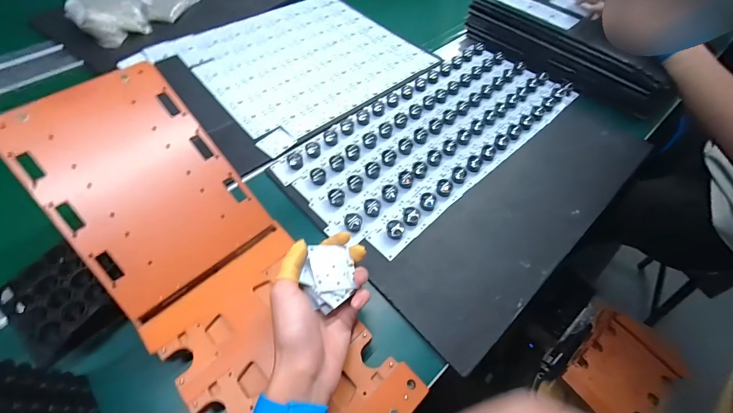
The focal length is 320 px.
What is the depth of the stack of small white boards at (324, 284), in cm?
30.9
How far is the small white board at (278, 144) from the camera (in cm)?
49.7
